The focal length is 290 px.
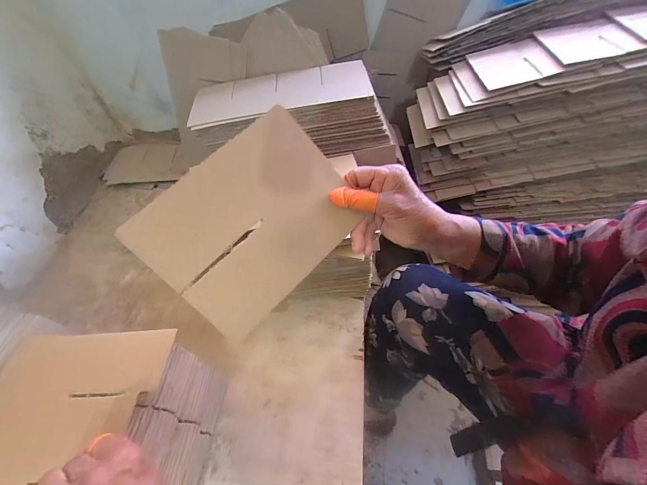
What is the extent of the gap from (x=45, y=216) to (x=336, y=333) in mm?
726

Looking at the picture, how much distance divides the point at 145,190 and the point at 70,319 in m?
0.368

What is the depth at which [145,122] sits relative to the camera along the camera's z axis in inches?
34.22

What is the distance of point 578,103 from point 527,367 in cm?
45.0

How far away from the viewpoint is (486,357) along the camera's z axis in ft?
1.290

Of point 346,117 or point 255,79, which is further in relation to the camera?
point 255,79

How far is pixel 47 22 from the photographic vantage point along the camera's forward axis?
2.148ft

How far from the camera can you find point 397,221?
30.3cm

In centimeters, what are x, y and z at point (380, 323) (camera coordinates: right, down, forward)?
(9.6, 13.6, 49.2)

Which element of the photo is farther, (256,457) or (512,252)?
(256,457)

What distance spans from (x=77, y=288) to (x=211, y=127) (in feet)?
1.471

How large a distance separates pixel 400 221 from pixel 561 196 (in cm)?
54.4

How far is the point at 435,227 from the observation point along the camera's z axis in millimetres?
305

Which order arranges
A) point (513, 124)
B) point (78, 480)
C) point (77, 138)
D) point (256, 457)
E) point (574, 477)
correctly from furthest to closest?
1. point (77, 138)
2. point (513, 124)
3. point (256, 457)
4. point (574, 477)
5. point (78, 480)

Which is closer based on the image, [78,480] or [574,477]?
[78,480]

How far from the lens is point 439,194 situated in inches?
25.78

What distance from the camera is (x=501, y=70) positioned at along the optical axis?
1.818 feet

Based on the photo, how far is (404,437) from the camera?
2.313ft

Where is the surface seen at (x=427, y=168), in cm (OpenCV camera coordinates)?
(23.0, -16.3, 64.9)

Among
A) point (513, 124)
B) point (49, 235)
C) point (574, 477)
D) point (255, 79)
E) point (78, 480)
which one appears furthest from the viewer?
point (49, 235)

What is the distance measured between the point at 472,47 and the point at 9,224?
101.1cm

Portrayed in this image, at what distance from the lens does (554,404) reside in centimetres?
34.2

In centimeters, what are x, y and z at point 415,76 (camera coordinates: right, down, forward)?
(23.2, -42.1, 74.3)
